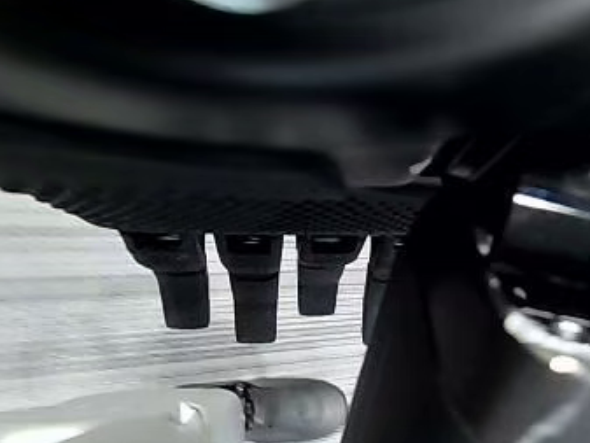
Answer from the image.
What's the depth of point <121, 225> in this frame? ~3.6 inches
How far apart, point to point, are point <398, 417> and point <121, 225>? ~2.2 inches
Work out how far point <9, 289> is from the camera's viewpoint. ~22.7 inches
how far apart point <428, 186> and point <9, 289> ~23.5 inches
please estimate depth for point <428, 186> ~3.1 inches
the depth at point <398, 417>? ~2.7 inches
So how far away from us is point <398, 158> in this picture? ~2.5 inches
Find the distance between point <498, 83> and point <223, 76>. ~1.1 inches
